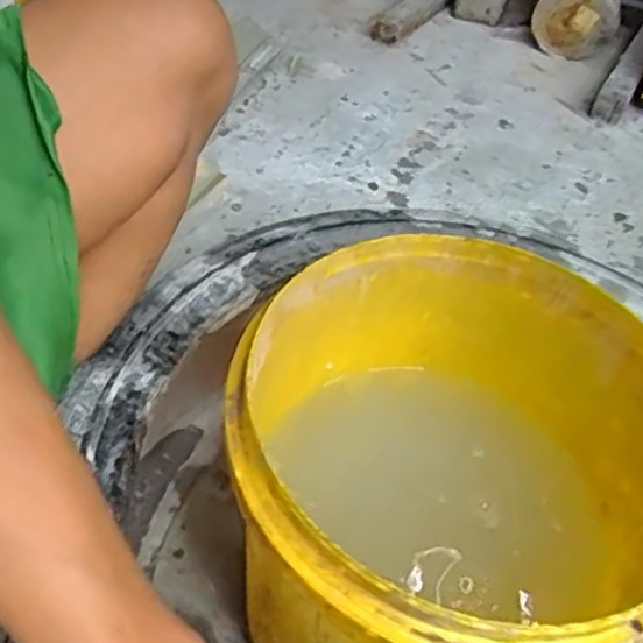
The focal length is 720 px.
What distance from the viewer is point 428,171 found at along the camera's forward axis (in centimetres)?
115.6

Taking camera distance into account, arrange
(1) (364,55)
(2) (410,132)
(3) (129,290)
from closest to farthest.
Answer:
(3) (129,290) < (2) (410,132) < (1) (364,55)

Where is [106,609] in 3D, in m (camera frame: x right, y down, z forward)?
(-0.085, 0.112, 0.292)

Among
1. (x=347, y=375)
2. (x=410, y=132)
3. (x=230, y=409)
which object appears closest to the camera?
(x=230, y=409)

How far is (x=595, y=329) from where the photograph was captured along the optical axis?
522mm

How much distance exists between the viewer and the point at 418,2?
159.5cm

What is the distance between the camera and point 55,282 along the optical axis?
1.356 ft

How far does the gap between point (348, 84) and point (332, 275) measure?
915 mm

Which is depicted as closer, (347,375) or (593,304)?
(593,304)

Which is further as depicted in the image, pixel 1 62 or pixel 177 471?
pixel 177 471

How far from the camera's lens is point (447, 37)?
1.573 metres

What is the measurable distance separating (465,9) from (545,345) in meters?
1.310

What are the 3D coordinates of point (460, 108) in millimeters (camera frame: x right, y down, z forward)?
(264, -404, 1330)

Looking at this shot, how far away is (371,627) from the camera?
14.01 inches

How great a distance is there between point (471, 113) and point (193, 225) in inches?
24.09

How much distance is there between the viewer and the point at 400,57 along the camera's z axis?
4.909 ft

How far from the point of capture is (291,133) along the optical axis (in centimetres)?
119.2

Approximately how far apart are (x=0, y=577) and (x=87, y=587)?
0.033m

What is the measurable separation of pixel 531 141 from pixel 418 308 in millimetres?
805

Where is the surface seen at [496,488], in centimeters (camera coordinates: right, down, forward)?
(13.7, 12.9, 58.2)

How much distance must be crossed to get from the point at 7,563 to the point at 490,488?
39.7 cm

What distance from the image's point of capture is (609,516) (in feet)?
1.773

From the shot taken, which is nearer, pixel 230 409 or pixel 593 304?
pixel 230 409
